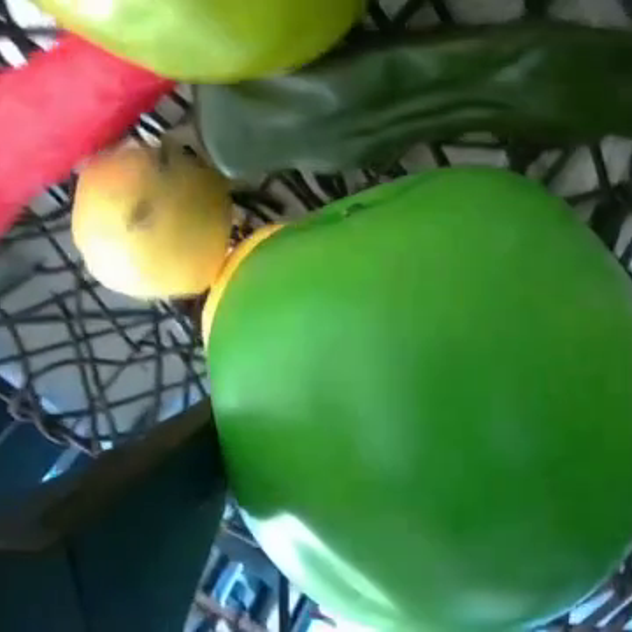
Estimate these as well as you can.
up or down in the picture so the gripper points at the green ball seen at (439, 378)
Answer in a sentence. I'd say up.
